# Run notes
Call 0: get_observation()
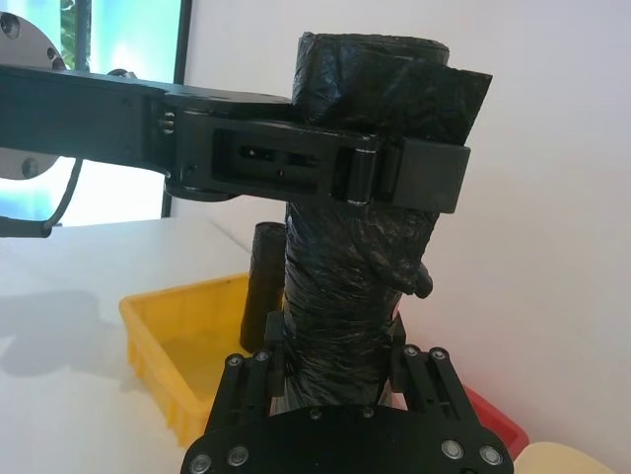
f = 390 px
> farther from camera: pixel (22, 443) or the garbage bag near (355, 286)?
Pixel (22, 443)
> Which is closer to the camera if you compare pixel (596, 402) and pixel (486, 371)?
Pixel (596, 402)
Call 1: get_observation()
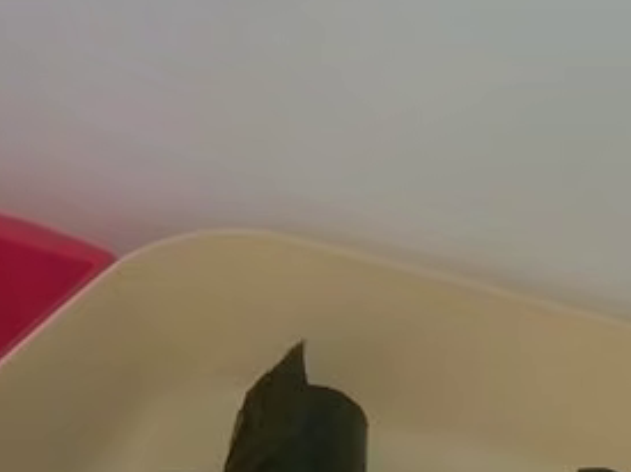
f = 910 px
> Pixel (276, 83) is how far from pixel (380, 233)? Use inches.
Around 3.0 inches
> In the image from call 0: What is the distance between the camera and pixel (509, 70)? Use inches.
Around 15.7 inches
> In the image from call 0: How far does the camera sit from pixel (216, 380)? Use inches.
Around 17.1 inches
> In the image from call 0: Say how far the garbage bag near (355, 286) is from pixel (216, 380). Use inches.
Around 14.0 inches
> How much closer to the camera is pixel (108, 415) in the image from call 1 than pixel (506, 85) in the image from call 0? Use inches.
2.2 inches
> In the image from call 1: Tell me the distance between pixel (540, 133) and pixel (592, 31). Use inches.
Around 1.7 inches
